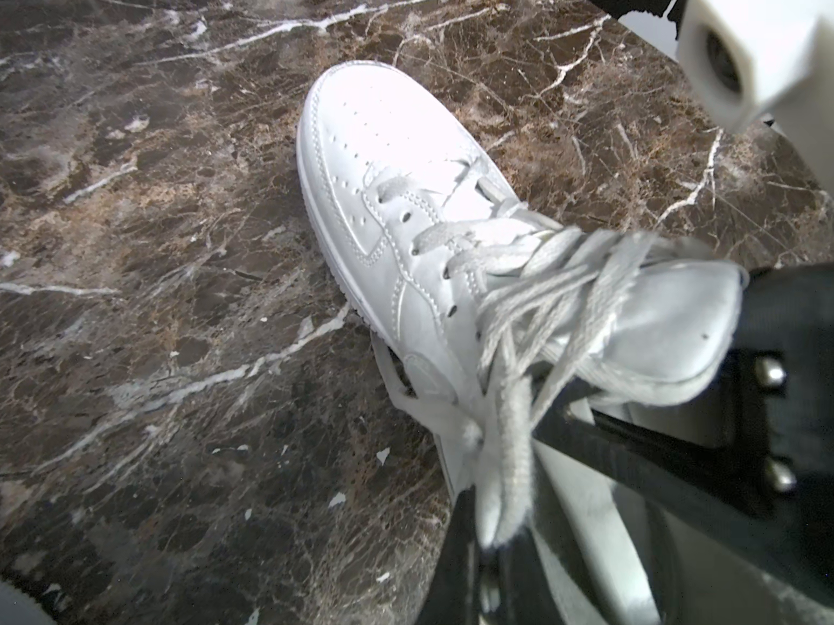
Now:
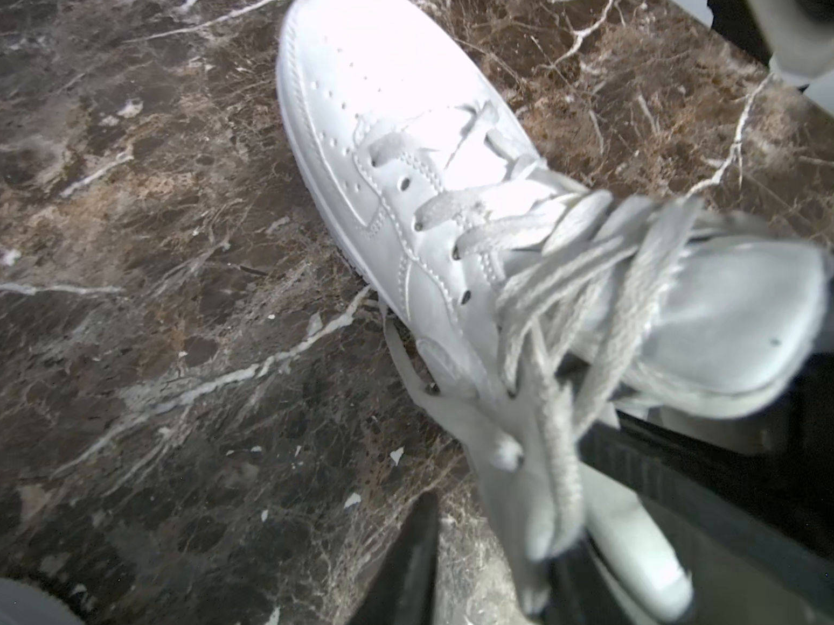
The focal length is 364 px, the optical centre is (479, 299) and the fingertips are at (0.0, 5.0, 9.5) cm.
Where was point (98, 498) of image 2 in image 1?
[80, 495]
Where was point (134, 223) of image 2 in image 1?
[134, 228]
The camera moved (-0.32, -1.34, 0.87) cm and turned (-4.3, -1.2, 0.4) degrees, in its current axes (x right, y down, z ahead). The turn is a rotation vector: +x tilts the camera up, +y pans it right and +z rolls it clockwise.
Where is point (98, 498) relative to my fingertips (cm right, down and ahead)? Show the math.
Same point in image 1: (80, 495)
Lens distortion: small
Without the rotation = (80, 495) rotated by (4.3, 1.2, -0.4) degrees = (111, 460)
Shift in y = 460 - 498 = -38 px
Pixels from centre = 460 - 299 = 161 px
Depth = (focal length * move down - pixels from centre * move ahead) / shift = (364 * (-1.34) - 161 * 0.87) / (-38) = (-487.76 - 140.07) / (-38) = -627.83 / (-38) = 16.5 cm
Right of the camera ~ -17.3 cm
Down from the camera ~ 8.5 cm
From the fingertips = (right, down, depth) - fingertips = (-17.3, 8.5, 16.5) - (0.0, 5.0, 9.5) = (-17.3, 3.5, 7.0) cm
Between the fingers? no
